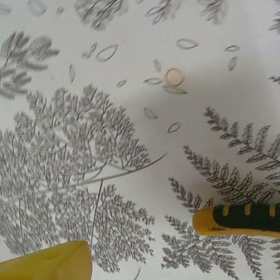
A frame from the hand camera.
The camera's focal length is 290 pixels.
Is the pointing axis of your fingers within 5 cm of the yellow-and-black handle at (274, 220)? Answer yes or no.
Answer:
yes
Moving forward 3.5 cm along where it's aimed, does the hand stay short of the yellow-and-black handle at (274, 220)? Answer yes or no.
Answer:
no
